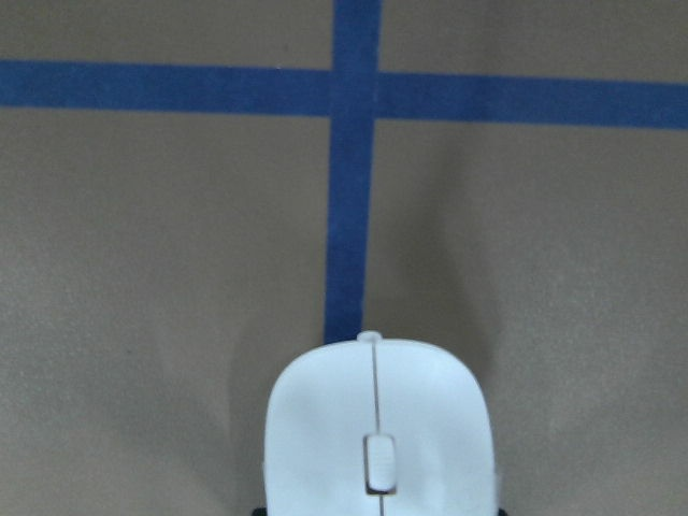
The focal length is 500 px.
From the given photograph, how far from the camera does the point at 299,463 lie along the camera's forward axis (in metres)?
0.12

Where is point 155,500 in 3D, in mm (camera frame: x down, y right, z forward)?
(74, -58, 154)

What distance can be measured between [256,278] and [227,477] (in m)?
0.07

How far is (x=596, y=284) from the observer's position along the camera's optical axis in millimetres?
132

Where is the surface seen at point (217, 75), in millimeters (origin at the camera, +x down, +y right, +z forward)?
(-42, -29, 113)

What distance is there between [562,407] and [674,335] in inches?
1.44

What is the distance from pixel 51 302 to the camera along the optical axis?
5.14 inches

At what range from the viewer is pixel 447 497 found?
0.401 feet

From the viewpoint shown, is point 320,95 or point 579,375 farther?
point 579,375

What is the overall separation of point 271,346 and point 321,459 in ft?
0.10

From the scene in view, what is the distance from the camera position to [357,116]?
117 mm

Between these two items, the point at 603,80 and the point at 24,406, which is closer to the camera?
the point at 603,80

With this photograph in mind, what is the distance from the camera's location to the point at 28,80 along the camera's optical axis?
0.11 m

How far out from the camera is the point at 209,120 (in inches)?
4.54

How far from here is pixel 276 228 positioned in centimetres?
12.3

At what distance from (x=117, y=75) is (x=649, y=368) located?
15.9 centimetres

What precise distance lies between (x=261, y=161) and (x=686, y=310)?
0.12m

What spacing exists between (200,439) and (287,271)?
6.0cm

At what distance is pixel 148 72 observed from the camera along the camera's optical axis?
0.11 m

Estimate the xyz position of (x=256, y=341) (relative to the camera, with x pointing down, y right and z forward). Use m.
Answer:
(0.022, -0.024, 0.134)
